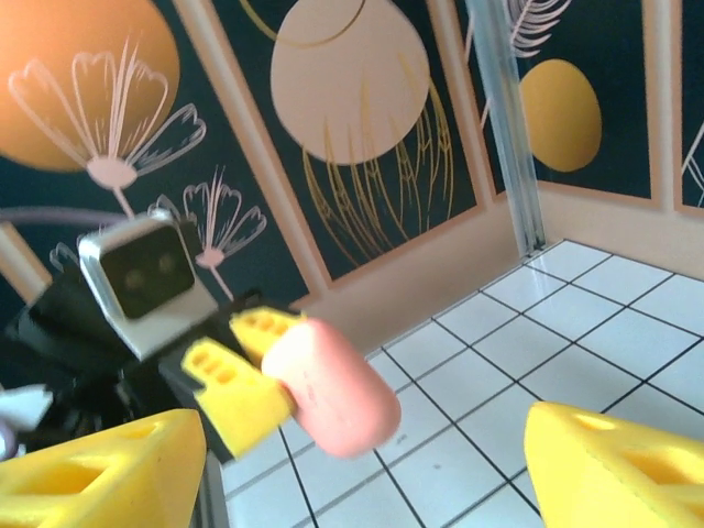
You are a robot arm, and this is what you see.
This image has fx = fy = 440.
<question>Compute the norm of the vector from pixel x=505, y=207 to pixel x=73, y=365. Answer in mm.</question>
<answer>759 mm</answer>
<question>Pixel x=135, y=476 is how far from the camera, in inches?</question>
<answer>2.6 in</answer>
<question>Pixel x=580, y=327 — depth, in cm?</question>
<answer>60.3 cm</answer>
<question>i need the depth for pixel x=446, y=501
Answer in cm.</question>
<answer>45.9 cm</answer>
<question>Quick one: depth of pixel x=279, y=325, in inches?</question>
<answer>8.4 in</answer>
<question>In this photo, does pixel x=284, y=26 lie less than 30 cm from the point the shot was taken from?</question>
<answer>No</answer>
